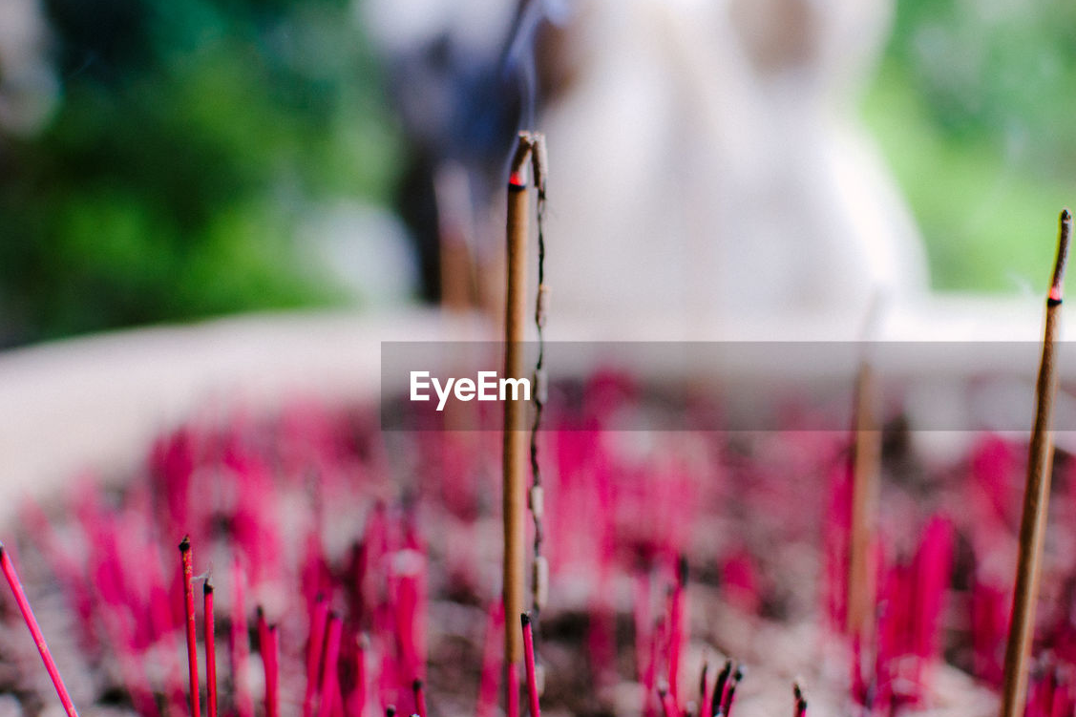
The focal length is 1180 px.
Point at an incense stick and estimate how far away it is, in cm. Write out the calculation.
Position in the image: (516, 407)
Endpoints: (511, 661), (520, 137)
Span in pixels = sqrt((520 - 511)^2 + (661 - 137)^2) = 524 px
Physical span: about 9.5 cm
Distance = focal length * physical span / span in pixels = 1180 * 9.5 / 524 = 21.4 cm
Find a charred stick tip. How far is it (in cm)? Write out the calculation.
Position in the image: (1061, 258)
Endpoints: (1054, 302), (1068, 210)
Span in pixels = sqrt((1068 - 1054)^2 + (302 - 210)^2) = 93 px
Physical span: about 1.5 cm
Distance = focal length * physical span / span in pixels = 1180 * 1.5 / 93 = 19.0 cm
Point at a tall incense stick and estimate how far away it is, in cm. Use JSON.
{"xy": [1036, 504], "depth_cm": 20.6}
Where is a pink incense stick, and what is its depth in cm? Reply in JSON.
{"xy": [312, 671], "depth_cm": 23.5}
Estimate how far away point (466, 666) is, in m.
0.336
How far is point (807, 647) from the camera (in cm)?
35.1
